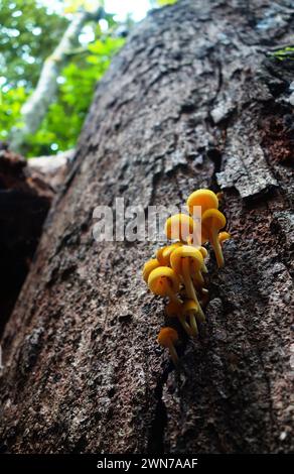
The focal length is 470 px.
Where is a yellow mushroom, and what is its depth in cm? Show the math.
Location: (185, 268)
Edge pixels: (183, 245), (202, 317)
Span in pixels = sqrt((202 - 183)^2 + (317 - 245)^2) = 74 px
True span: about 3.3 cm
Depth = focal length * true span / span in pixels = 470 * 3.3 / 74 = 21.0 cm
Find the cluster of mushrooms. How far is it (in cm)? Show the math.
Location: (185, 266)
Edge pixels: (173, 361), (203, 190)
Span in pixels = sqrt((203 - 173)^2 + (361 - 190)^2) = 174 px
True span: about 8.1 cm
Depth = focal length * true span / span in pixels = 470 * 8.1 / 174 = 21.9 cm
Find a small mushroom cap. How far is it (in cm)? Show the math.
Location: (185, 254)
Edge pixels: (170, 260), (201, 255)
Span in pixels = sqrt((201 - 170)^2 + (260 - 255)^2) = 31 px
True span: about 1.4 cm
Depth = focal length * true span / span in pixels = 470 * 1.4 / 31 = 21.2 cm
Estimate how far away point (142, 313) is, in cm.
25.9
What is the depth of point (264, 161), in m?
0.28
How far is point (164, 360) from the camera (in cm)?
22.8
